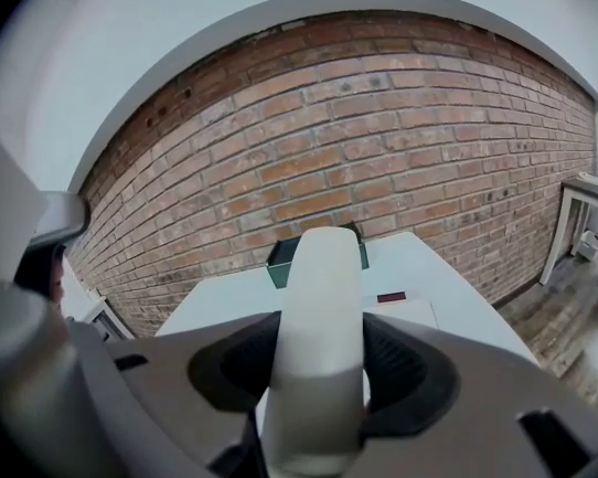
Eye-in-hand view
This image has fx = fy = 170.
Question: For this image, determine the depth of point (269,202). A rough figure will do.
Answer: 19 in

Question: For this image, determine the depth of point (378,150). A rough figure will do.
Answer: 15 in

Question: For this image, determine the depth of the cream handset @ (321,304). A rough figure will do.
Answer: 3 in

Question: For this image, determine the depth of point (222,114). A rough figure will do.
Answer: 16 in

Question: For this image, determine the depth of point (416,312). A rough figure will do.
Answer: 7 in

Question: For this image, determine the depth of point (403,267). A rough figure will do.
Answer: 13 in

